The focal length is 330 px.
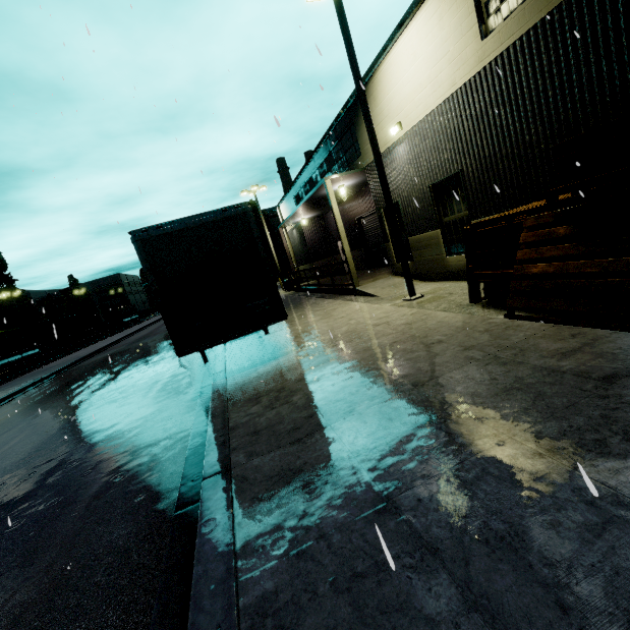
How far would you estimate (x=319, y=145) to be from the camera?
18.0 metres

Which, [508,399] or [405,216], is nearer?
[508,399]

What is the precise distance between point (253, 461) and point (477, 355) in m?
3.37

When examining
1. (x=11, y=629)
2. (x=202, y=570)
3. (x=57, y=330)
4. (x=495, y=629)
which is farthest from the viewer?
(x=57, y=330)

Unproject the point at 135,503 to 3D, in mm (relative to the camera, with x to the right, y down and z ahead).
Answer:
(-2295, 2412, 4114)

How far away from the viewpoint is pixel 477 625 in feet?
5.42

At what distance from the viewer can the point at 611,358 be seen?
3.61m

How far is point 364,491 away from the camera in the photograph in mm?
2781

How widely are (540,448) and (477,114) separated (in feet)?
29.5

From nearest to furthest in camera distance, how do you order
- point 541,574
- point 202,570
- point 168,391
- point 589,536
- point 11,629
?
point 541,574
point 589,536
point 202,570
point 11,629
point 168,391

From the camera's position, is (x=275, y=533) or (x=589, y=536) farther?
(x=275, y=533)

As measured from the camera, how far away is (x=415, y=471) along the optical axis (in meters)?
2.82

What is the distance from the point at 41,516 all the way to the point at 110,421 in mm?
3537

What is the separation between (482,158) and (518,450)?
28.3ft

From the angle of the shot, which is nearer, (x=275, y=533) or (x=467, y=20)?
(x=275, y=533)

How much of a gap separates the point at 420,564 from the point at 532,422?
1.73m

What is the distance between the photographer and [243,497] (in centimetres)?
318

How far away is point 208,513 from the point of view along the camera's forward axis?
10.0 ft

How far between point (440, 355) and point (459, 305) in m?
3.80

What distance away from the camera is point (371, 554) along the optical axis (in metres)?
2.20

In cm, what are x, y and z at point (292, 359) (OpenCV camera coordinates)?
(-51, 101, 732)

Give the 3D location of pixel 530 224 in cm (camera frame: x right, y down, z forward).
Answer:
(385, -161, 588)

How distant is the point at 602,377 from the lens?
3341 mm
